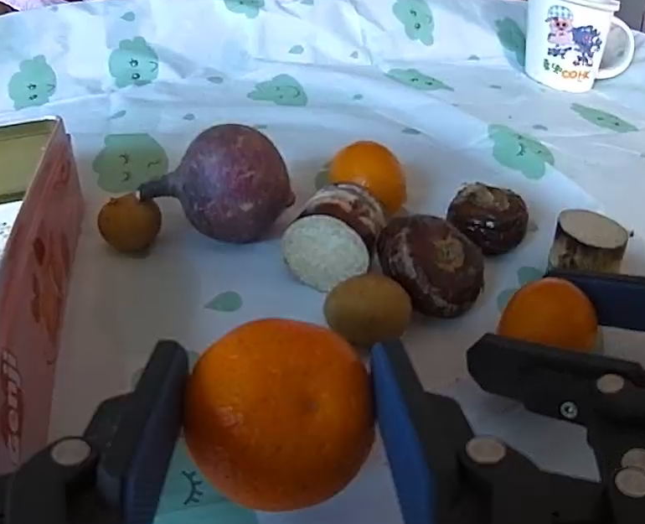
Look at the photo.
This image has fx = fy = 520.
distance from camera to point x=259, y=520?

roughly 4.8 in

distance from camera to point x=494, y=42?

roughly 19.3 in

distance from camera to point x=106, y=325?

roughly 6.8 in

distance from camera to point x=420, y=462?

roughly 3.1 in

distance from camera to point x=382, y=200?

roughly 8.7 in

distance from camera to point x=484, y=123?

roughly 12.5 in

